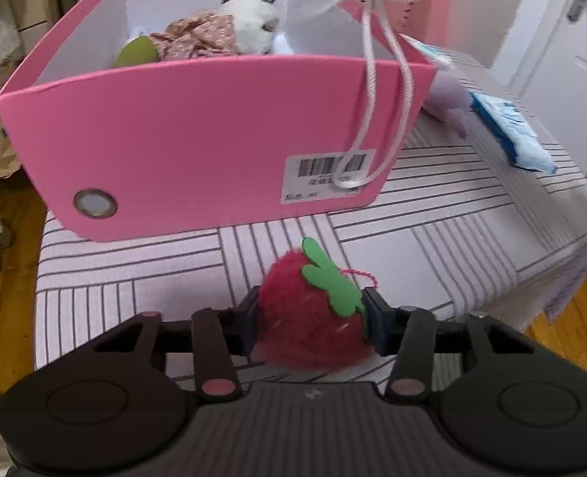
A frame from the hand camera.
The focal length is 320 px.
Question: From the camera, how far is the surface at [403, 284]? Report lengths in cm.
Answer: 18.3 centimeters

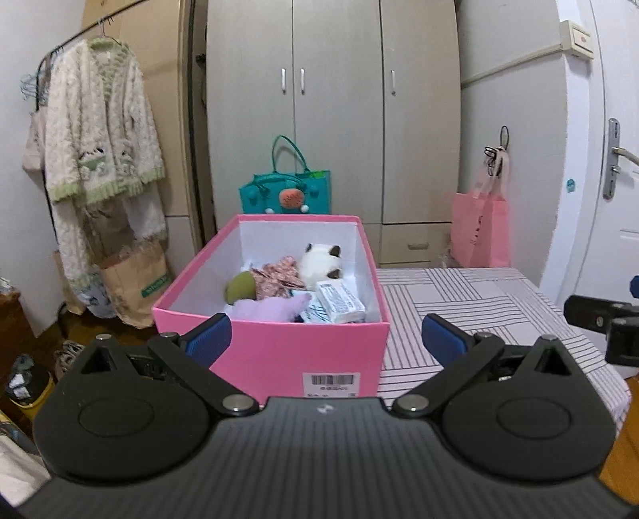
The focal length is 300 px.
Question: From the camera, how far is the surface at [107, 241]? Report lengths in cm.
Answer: 126.4 centimeters

